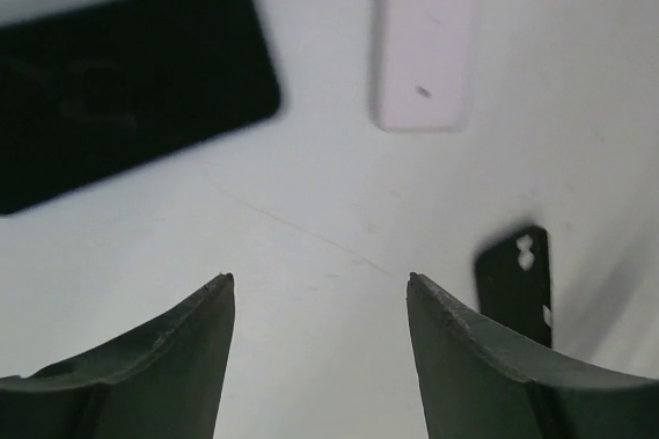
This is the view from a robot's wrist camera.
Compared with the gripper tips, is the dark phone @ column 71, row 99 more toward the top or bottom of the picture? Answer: top
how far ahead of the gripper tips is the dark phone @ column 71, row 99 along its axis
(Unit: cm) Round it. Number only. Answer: 8
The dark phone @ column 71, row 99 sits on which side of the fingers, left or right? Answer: left
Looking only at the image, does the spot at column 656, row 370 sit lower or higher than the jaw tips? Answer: lower
